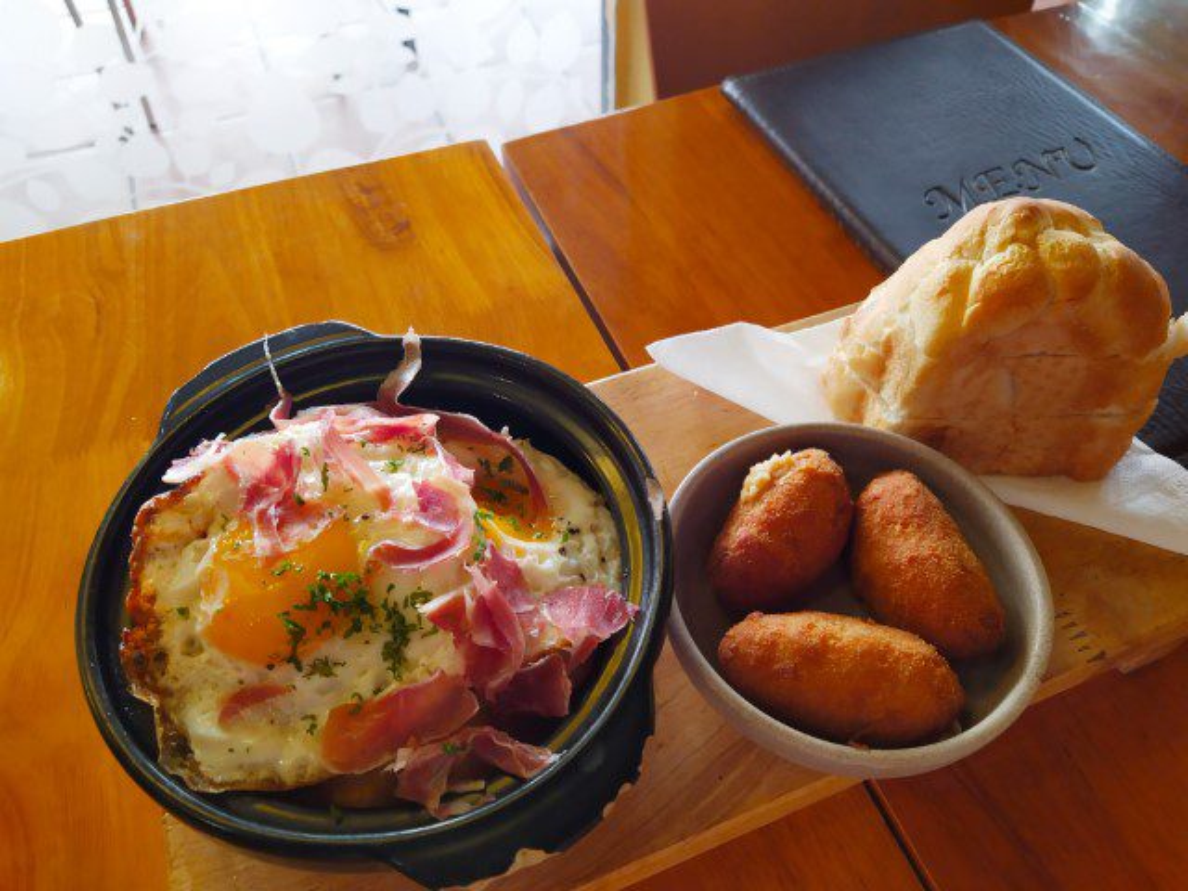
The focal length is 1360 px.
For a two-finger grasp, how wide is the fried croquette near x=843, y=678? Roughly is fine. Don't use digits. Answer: four centimetres
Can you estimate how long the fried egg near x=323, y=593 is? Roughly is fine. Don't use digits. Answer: thirteen centimetres
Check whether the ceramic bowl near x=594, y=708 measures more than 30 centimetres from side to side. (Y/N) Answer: N
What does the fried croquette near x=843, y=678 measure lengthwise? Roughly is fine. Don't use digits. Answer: seven centimetres
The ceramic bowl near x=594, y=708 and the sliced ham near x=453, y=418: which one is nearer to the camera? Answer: the ceramic bowl
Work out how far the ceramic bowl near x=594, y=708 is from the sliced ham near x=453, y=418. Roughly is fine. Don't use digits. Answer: eleven centimetres
